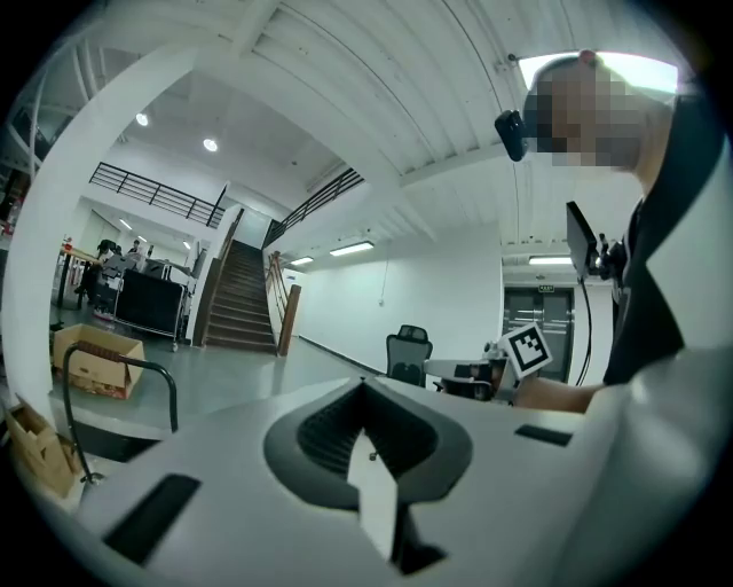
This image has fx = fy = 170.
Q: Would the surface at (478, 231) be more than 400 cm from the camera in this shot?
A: no
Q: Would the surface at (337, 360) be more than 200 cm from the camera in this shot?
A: yes
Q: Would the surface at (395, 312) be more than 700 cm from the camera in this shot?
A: no
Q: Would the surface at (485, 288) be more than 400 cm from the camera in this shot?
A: no
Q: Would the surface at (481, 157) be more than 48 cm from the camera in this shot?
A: yes
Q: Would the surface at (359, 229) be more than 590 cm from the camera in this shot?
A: no
